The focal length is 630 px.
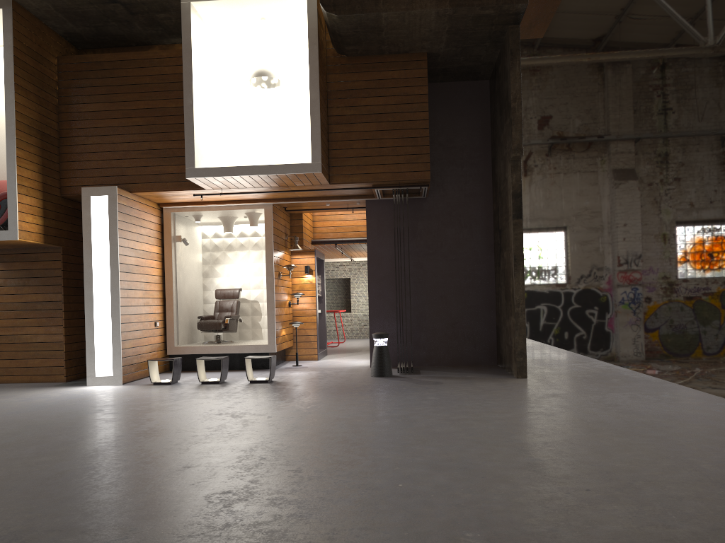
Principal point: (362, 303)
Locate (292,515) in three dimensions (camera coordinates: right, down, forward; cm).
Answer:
(-39, 118, 347)

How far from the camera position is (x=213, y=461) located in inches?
186

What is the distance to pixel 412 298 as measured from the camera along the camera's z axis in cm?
1125

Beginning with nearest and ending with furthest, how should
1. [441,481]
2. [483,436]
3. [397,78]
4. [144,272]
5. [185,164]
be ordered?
[441,481] → [483,436] → [185,164] → [397,78] → [144,272]

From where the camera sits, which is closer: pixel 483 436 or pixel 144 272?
pixel 483 436

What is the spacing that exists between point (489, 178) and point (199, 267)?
6.07 meters

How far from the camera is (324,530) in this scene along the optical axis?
127 inches

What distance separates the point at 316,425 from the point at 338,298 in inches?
622

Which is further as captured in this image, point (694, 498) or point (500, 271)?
point (500, 271)

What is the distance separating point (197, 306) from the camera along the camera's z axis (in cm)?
1270

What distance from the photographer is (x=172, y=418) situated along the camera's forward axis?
660 centimetres

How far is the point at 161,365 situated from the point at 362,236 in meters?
5.40

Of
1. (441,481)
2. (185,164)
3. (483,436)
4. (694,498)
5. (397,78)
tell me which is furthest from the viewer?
(397,78)

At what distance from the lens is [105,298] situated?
31.8 ft

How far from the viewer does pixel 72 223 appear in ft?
34.8

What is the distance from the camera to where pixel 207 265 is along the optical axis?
1310cm

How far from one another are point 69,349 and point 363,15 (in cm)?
702

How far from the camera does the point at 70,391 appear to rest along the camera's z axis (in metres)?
9.12

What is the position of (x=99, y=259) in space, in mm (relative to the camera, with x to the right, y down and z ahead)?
(-4074, -667, 9714)

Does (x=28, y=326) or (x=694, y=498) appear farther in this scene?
(x=28, y=326)

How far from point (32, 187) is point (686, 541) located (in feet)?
31.7

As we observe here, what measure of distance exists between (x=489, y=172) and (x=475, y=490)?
8.25m

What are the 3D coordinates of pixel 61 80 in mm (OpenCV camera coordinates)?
(-4926, -3653, 10278)
